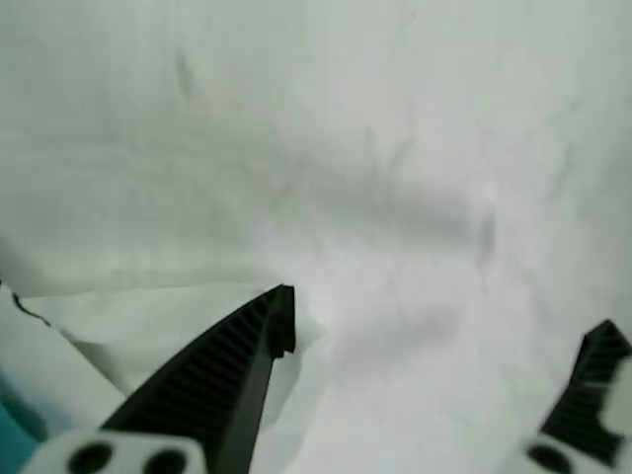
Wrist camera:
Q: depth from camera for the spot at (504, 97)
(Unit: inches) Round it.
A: Around 5 inches.
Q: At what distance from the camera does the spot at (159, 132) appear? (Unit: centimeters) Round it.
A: About 13 centimeters from the camera.
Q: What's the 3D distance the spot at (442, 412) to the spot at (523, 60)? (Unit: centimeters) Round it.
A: About 12 centimeters.
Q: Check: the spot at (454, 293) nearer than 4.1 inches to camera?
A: no
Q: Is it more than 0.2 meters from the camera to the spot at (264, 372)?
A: no
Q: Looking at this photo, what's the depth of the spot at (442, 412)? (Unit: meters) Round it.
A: Roughly 0.16 meters from the viewpoint.
